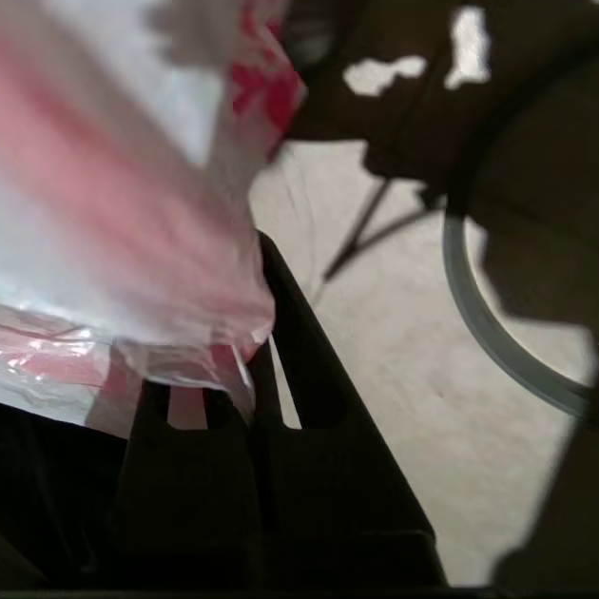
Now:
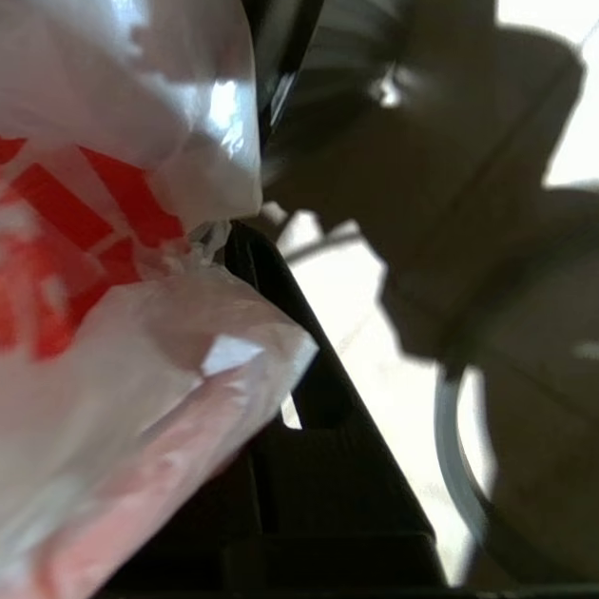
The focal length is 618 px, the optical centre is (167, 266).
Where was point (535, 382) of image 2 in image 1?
[523, 207]
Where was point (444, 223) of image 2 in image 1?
[420, 79]
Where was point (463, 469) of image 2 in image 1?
[476, 305]
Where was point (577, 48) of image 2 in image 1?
out of view
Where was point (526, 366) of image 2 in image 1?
[512, 194]
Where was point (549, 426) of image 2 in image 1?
[542, 246]
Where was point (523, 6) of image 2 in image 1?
out of view
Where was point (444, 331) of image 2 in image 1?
[437, 178]
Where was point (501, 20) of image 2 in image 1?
out of view
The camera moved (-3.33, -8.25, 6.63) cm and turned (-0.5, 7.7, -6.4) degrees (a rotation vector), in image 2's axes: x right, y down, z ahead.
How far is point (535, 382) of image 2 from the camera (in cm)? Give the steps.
Same point in image 1: (523, 207)
Lens distortion: too large to triangulate
Depth: about 33.9 cm
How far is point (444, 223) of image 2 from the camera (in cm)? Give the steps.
Same point in image 1: (420, 79)
Lens distortion: small
With the camera's turn undone = (420, 79) rotated by (0.5, -7.7, 6.4) degrees = (347, 105)
Parallax in y = 105 - 223 = -118 px
Pixels from centre = 105 - 266 = -161 px
Depth = (focal length * move down - pixels from centre * move ahead) / parallax = (618 * (-8.25) - (-161) * 6.63) / (-118) = (-5098.5 - (-1067.43)) / (-118) = -4031.07 / (-118) = 34.2 cm
